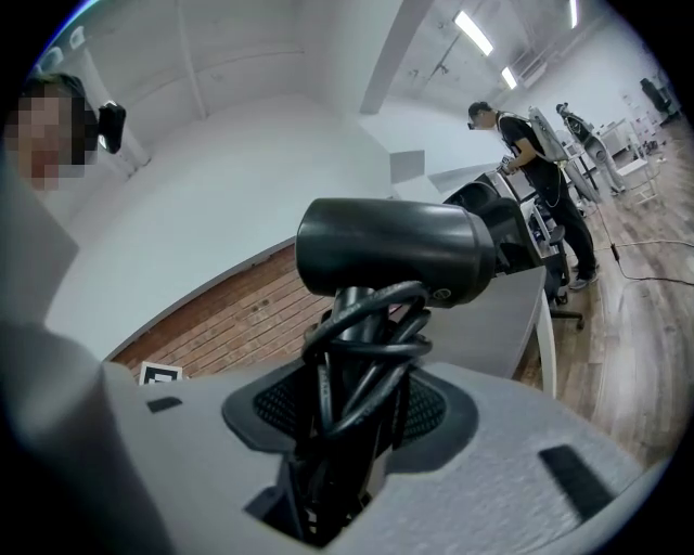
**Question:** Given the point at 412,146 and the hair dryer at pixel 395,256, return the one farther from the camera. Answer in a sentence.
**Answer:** The point at 412,146 is more distant.

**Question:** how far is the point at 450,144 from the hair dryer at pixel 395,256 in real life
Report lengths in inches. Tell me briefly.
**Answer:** About 98 inches apart.

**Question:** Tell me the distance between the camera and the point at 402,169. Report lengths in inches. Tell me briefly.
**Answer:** 41 inches or so.

